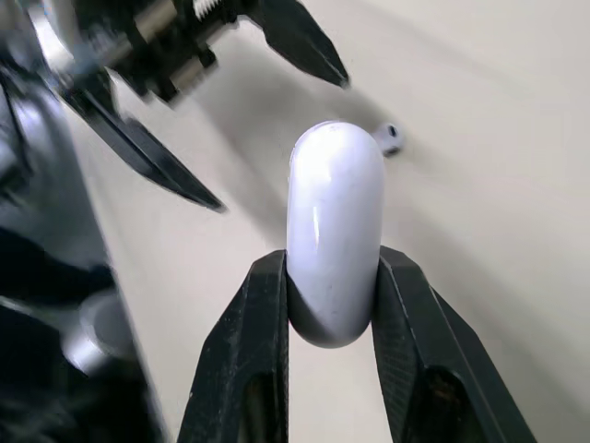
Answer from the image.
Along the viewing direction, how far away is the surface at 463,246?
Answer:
17.4 cm
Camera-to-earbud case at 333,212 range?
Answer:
7.4 cm
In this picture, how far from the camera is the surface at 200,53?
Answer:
17.9 cm
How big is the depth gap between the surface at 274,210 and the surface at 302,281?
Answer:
14.1 cm
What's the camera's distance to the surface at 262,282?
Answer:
7.4 cm
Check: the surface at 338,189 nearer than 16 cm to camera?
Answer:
yes
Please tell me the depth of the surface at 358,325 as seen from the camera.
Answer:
7.9 cm
